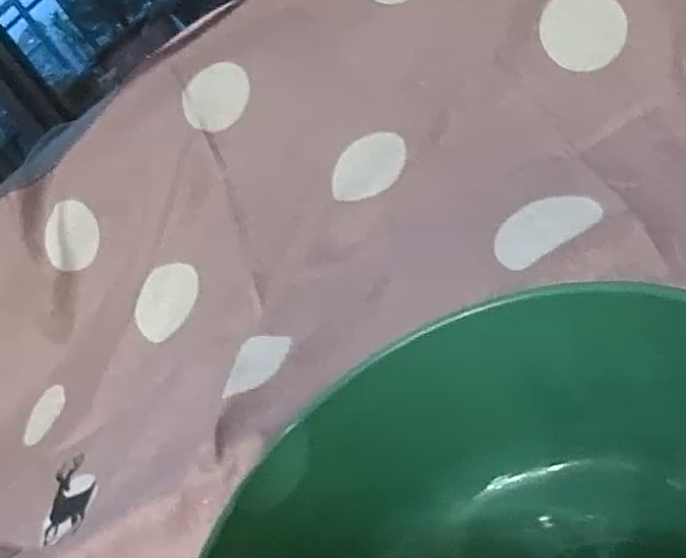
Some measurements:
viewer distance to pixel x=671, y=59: 37.7 centimetres
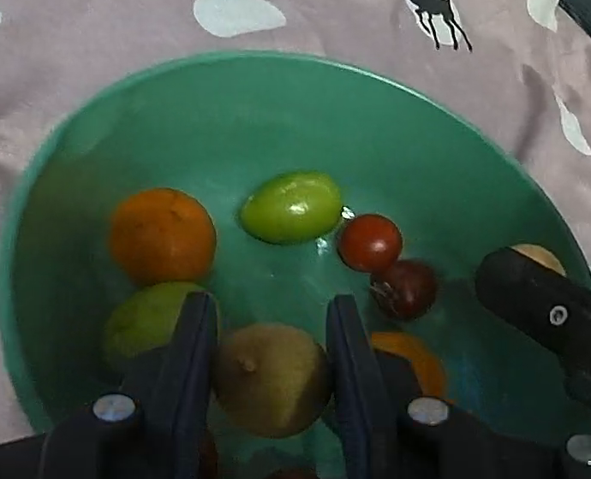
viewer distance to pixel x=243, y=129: 22.5 centimetres
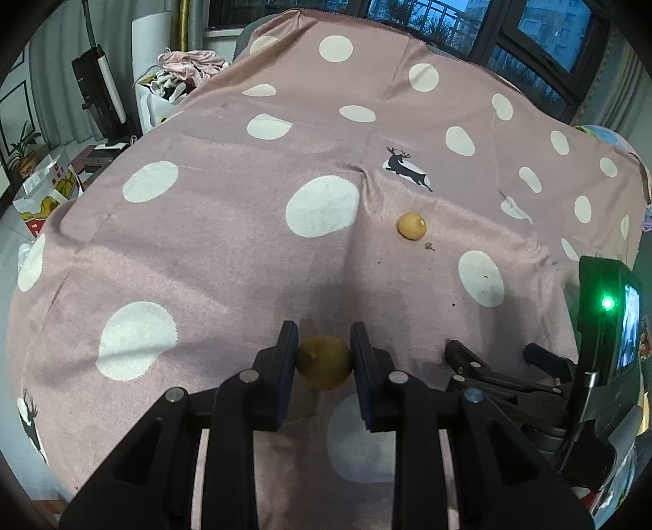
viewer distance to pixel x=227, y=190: 21.8 centimetres
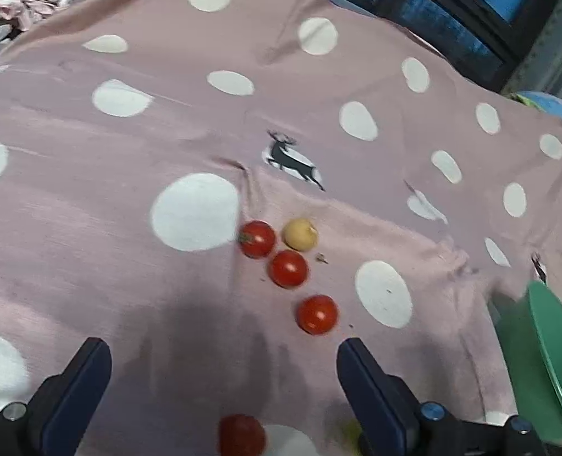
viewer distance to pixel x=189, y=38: 45.1 centimetres
